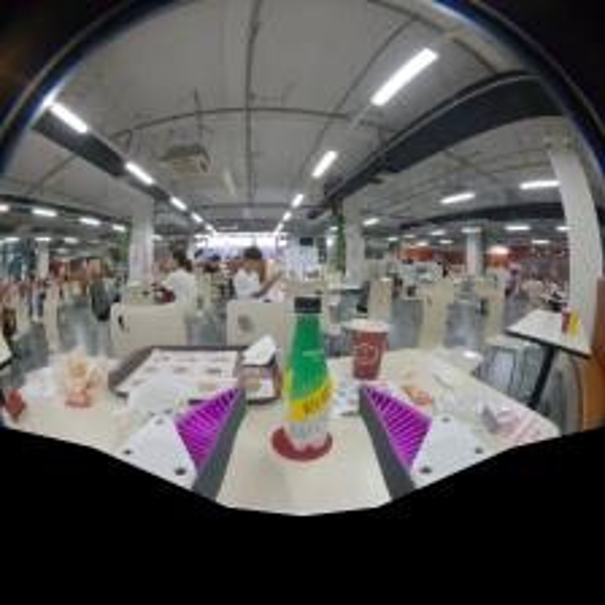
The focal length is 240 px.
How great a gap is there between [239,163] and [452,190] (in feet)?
16.11

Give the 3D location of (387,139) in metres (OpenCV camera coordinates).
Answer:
(1.550, -3.006, 3.393)

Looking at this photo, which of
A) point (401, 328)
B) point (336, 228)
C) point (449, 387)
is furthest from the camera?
point (336, 228)

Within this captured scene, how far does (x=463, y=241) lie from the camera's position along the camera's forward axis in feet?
20.61

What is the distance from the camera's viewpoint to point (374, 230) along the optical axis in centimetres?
737.4

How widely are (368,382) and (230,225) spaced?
25.484 feet

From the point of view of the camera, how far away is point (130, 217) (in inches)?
212.74

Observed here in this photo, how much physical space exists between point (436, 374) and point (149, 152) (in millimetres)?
5380

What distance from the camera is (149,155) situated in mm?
3278

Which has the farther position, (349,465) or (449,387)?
(449,387)

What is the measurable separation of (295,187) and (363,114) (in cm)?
425.4

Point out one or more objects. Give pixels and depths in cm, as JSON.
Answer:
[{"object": "white counter", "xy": [298, 482], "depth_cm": 21.1}, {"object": "red coaster", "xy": [301, 455], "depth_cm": 25.7}, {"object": "brown paper cup", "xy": [368, 349], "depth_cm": 47.0}]

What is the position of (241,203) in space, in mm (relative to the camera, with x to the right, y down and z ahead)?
(-1905, -2975, 6624)

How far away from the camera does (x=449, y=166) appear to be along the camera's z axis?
12.080 feet

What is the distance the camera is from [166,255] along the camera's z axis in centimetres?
639.6

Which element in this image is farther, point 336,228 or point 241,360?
point 336,228

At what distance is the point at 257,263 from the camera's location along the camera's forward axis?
240.0cm

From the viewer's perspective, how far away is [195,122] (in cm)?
272.5
